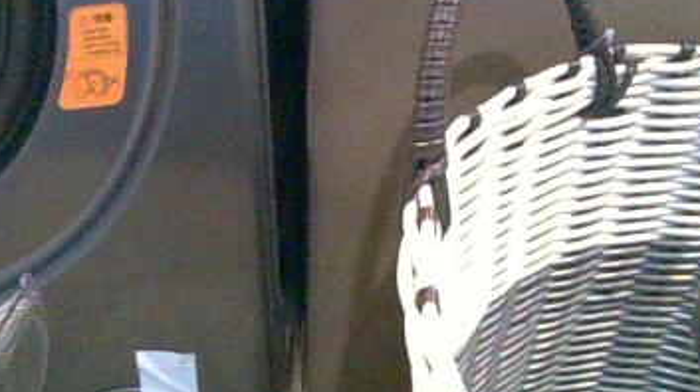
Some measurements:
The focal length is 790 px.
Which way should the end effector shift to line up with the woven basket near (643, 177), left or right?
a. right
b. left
a
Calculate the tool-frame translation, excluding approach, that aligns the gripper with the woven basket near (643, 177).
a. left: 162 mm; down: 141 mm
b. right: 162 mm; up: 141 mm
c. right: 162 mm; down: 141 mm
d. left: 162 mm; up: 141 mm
c
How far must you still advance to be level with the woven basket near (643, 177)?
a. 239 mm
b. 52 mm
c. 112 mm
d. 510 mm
a
